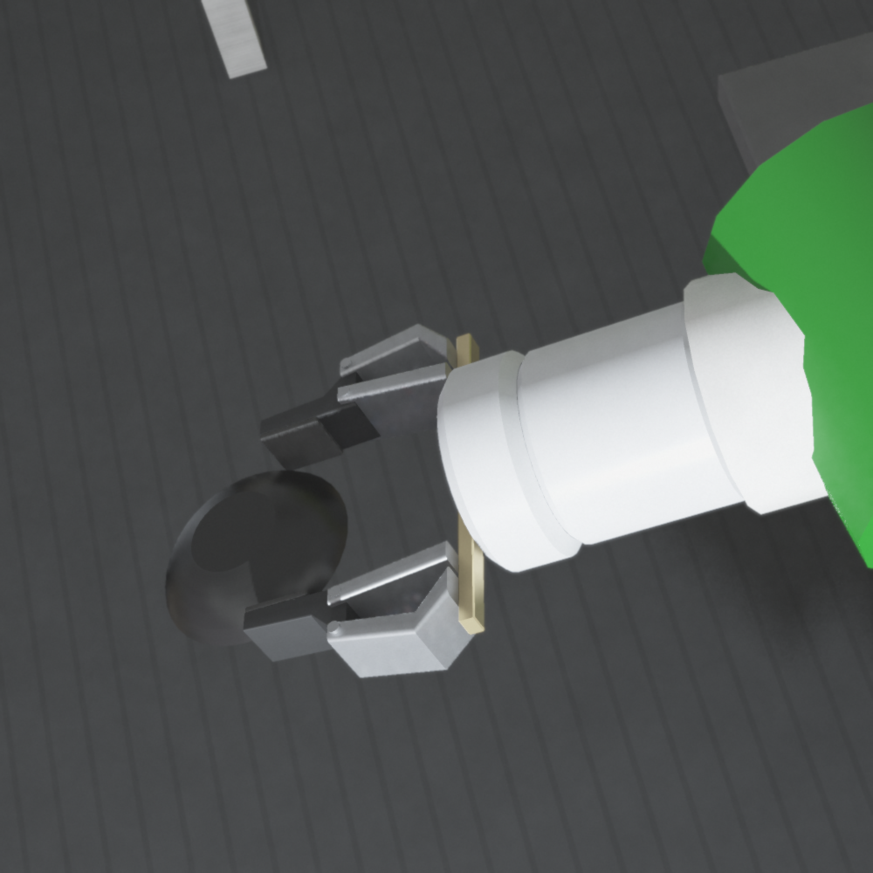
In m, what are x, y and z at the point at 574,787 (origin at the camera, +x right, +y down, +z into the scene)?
(0.124, 0.315, 1.668)

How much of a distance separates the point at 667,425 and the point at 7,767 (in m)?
1.279

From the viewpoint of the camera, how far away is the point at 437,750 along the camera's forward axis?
1702 millimetres

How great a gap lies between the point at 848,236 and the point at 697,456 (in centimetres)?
8.7

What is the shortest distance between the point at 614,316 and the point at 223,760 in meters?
0.594

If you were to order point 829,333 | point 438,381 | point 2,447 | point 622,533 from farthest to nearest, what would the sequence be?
point 2,447 > point 438,381 > point 622,533 > point 829,333

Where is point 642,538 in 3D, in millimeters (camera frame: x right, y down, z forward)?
(197, 97, 1775)

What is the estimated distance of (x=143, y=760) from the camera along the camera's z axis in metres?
1.737

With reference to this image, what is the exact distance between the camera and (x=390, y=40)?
2.112 metres

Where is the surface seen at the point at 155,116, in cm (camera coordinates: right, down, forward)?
(-31.8, -36.3, 210.7)

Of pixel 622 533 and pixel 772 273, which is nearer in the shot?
pixel 772 273

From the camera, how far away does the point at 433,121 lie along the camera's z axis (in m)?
2.048

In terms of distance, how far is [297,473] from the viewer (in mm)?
714

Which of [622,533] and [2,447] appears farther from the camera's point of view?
[2,447]

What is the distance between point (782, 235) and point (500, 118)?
1.469 m

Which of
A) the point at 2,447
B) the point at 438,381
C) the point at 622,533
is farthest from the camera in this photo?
the point at 2,447

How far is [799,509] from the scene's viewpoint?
1.767 meters

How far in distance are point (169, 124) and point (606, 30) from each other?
50.2cm

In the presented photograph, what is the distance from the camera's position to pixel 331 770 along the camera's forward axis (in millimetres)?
1707

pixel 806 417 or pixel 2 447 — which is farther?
pixel 2 447

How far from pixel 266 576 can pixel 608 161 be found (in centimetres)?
137.9

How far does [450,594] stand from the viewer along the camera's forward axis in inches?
24.64

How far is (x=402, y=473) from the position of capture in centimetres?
184.4
